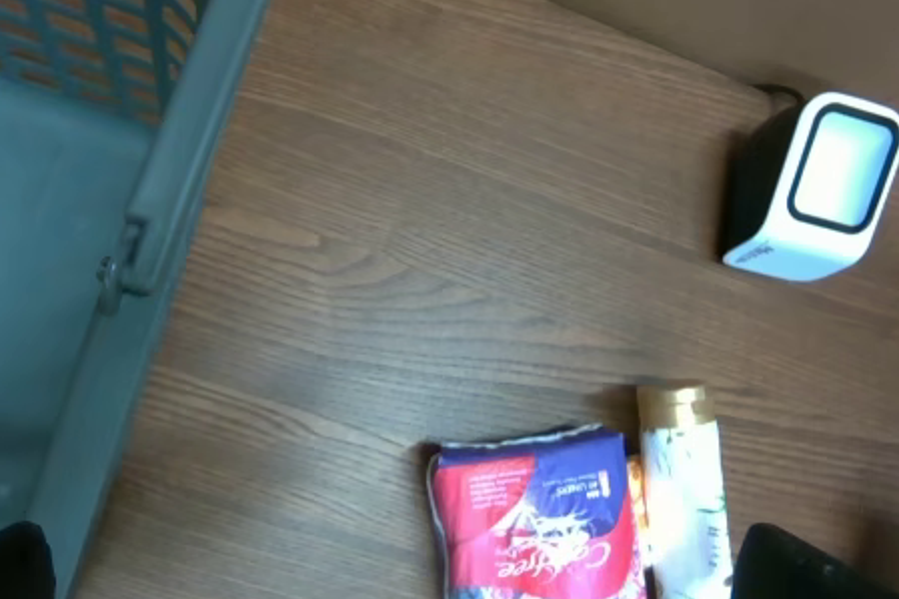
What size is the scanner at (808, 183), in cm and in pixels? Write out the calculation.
Physical size ≈ 14.0 cm
Opposite edges: (777, 277), (839, 92)
Size in pixels = √((839 - 777)² + (277 - 92)²) = 195 px
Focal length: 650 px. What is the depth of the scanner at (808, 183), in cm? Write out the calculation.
Distance from the camera = focal length · physical size / size in pixels = 650 · 14.0 / 195 = 46.7 cm
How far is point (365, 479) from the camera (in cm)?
45.8
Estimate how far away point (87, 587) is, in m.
0.417
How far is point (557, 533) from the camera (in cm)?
41.5
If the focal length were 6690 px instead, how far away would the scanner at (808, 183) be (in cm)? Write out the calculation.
Distance from the camera = focal length · physical size / size in pixels = 6690 · 14.0 / 195 = 480.3 cm
